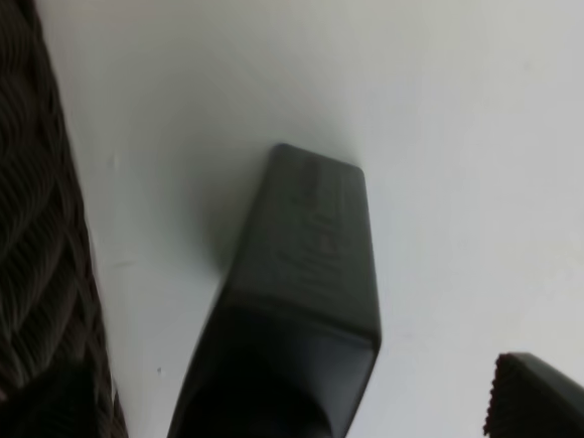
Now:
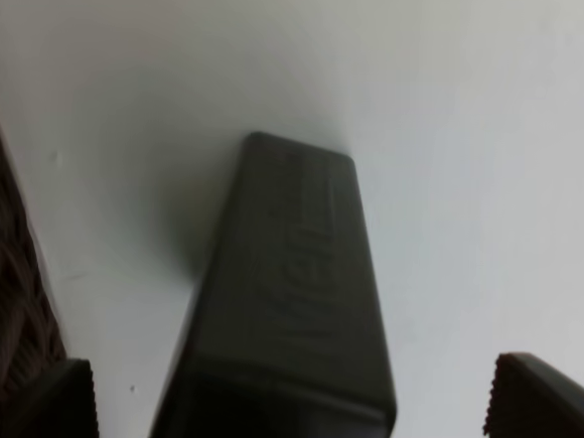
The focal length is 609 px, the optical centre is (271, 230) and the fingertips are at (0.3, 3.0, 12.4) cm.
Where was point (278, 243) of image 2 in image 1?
[297, 222]
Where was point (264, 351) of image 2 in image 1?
[283, 290]
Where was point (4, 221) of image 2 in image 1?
[67, 208]
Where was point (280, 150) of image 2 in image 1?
[301, 157]
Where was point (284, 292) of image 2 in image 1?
[300, 255]
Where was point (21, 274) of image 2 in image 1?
[77, 256]
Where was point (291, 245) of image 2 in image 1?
[307, 224]
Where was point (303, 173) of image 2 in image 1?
[319, 175]
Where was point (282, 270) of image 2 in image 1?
[299, 240]
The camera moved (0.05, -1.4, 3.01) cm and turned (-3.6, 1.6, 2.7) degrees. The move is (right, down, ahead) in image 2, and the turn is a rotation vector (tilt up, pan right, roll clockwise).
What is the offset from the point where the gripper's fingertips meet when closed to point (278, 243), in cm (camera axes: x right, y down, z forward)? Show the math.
Match in image 1: (297, 222)
Lens distortion: small
Without the rotation = (297, 222) rotated by (3.6, -1.6, -2.7) degrees = (279, 183)
Shift in y = 183 - 243 = -60 px
Pixels from centre = 183 - 230 = -47 px
Depth = (focal length * move down - pixels from centre * move ahead) / shift = (609 * (-1.4) - (-47) * 3.01) / (-60) = (-852.6 - (-141.47)) / (-60) = -711.13 / (-60) = 11.9 cm
Right of the camera = (x - centre x) * depth / focal length = (278 - 271) * 11.9 / 609 = 0.1 cm
Down from the camera = (y - centre y) * depth / focal length = (243 - 230) * 11.9 / 609 = 0.3 cm
Offset = (right, down, depth) - fingertips = (0.1, 0.3, 11.9) - (0.3, 3.0, 12.4) = (-0.2, -2.7, -0.5) cm
Is that point where the fingertips would close? no
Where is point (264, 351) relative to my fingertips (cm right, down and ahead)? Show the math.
Match in image 1: (283, 290)
Lens distortion: small
Without the rotation = (283, 290) rotated by (3.6, -1.6, -2.7) degrees = (268, 251)
Shift in y = 251 - 351 = -100 px
Pixels from centre = 251 - 230 = 21 px
Depth = (focal length * move down - pixels from centre * move ahead) / shift = (609 * (-1.4) - 21 * 3.01) / (-100) = (-852.6 - 63.21) / (-100) = -915.81 / (-100) = 9.2 cm
Right of the camera = (x - centre x) * depth / focal length = (264 - 271) * 9.2 / 609 = -0.1 cm
Down from the camera = (y - centre y) * depth / focal length = (351 - 230) * 9.2 / 609 = 1.8 cm
Offset = (right, down, depth) - fingertips = (-0.1, 1.8, 9.2) - (0.3, 3.0, 12.4) = (-0.4, -1.2, -3.2) cm
Is that point where the fingertips would close? no
